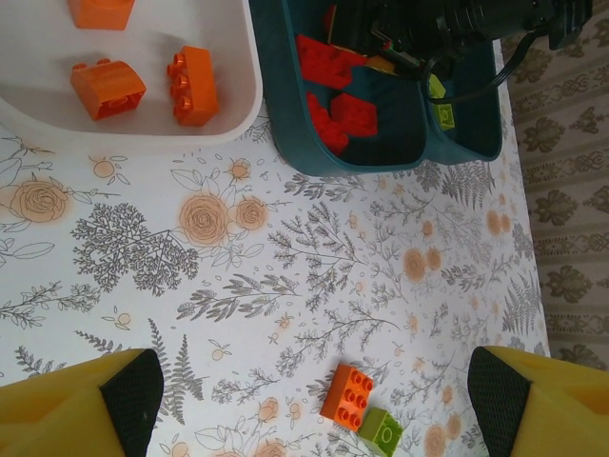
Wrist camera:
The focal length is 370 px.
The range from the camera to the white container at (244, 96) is 10.2 inches.
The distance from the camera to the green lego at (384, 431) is 13.9 inches.
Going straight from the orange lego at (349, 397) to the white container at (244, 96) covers 10.3 inches.
